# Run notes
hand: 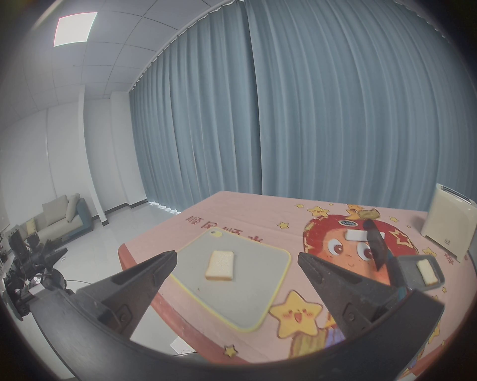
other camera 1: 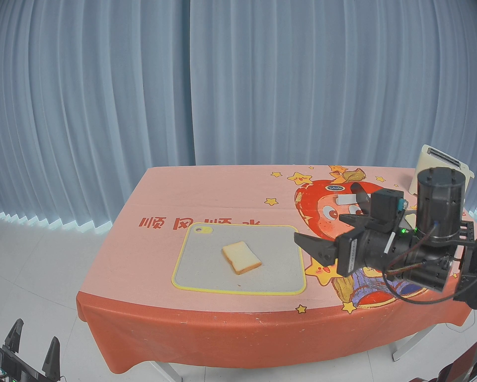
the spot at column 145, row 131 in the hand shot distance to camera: 200 cm
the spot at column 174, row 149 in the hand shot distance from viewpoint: 168 cm
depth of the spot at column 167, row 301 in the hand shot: 17 cm
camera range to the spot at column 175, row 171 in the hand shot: 183 cm
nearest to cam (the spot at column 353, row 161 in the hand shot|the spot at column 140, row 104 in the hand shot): The spot at column 353, row 161 in the hand shot
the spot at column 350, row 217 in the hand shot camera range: 36 cm
